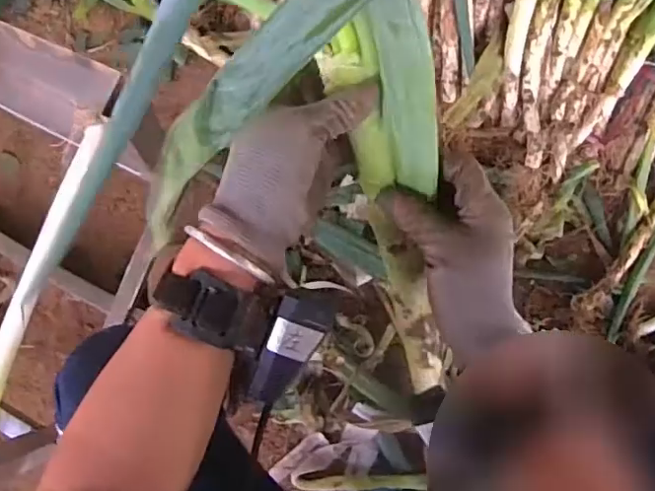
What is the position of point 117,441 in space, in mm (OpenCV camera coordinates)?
(-111, 105, 295)

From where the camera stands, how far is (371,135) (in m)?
0.379

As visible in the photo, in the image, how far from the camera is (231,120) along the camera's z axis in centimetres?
26.7

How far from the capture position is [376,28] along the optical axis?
344 mm

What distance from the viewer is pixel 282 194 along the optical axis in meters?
0.341

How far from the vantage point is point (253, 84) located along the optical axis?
26.8 cm

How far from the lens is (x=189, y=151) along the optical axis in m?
0.271

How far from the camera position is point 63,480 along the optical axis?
28.7cm

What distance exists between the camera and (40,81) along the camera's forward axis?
22.11 inches

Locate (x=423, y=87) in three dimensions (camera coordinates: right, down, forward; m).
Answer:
(0.058, -0.096, 0.357)

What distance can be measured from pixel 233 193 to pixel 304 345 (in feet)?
0.310

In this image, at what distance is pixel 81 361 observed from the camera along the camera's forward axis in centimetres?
37.3

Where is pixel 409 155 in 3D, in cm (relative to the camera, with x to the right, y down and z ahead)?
(5.2, -5.7, 38.2)
